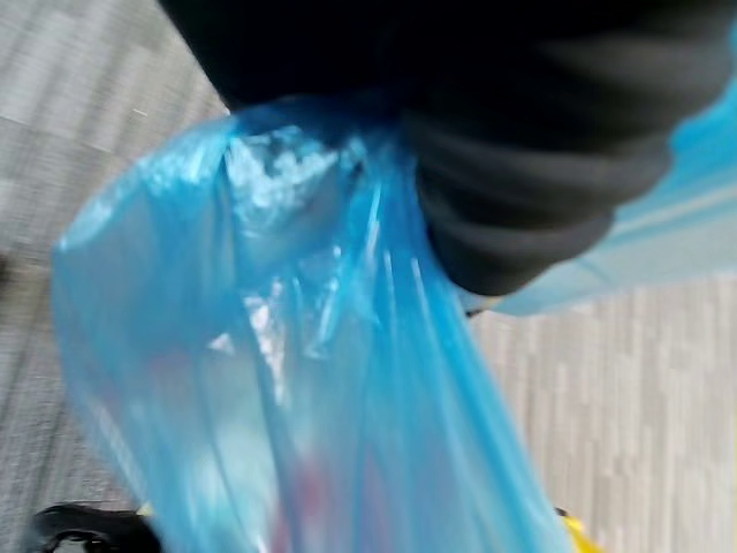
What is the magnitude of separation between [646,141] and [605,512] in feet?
4.320

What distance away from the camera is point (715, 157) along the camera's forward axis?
95 mm

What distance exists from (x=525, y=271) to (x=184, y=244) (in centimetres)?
9.8

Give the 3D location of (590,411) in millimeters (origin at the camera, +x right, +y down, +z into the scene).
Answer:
(614, 363, 1018)

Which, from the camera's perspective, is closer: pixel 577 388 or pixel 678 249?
pixel 678 249

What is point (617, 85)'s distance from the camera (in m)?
0.037

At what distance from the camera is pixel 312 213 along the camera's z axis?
0.306 ft

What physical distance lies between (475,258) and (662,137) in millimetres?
30

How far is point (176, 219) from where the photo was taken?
0.345ft

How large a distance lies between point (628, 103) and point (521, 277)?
0.102 ft

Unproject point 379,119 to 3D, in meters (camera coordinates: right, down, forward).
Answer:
(0.000, -0.037, 0.077)

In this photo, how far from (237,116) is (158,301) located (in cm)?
7.0

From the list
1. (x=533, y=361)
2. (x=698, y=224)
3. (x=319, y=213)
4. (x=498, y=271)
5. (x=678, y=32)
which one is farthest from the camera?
(x=533, y=361)

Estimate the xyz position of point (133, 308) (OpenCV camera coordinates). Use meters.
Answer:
(-0.087, 0.007, 0.123)

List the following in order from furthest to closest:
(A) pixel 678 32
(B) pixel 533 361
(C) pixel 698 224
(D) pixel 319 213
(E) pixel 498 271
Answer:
(B) pixel 533 361
(C) pixel 698 224
(D) pixel 319 213
(E) pixel 498 271
(A) pixel 678 32

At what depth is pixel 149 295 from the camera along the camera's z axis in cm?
12.0

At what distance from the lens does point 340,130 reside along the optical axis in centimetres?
8.2

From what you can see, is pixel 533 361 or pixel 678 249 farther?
pixel 533 361

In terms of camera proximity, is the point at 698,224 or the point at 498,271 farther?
the point at 698,224

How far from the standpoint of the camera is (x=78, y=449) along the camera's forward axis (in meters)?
0.458

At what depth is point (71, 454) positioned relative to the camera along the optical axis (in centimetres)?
45.4

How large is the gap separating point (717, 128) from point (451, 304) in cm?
8.1

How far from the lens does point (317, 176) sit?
89 millimetres
